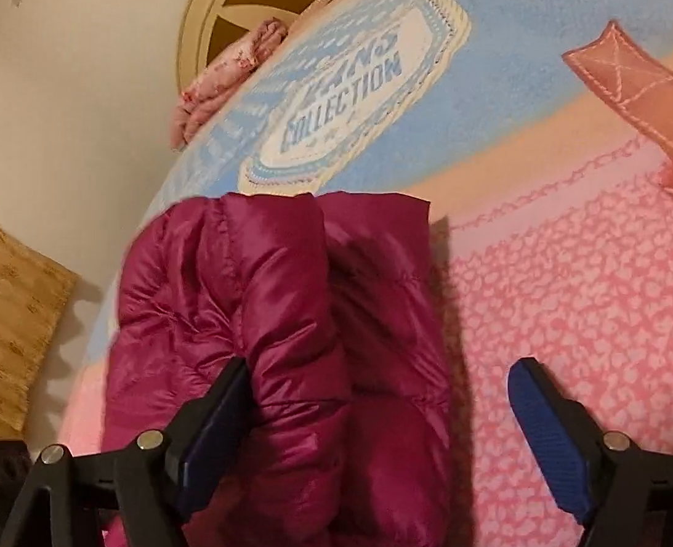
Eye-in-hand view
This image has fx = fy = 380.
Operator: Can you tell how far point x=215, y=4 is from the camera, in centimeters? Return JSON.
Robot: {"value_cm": 130.0}
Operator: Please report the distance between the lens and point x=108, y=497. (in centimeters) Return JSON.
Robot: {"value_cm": 6.2}
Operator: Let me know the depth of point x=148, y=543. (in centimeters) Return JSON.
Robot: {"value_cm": 4.6}
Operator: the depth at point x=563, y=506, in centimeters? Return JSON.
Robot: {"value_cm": 6.1}
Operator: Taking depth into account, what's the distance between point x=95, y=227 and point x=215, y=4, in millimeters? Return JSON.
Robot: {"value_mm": 1265}
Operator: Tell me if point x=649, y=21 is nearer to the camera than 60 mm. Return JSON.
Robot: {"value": false}
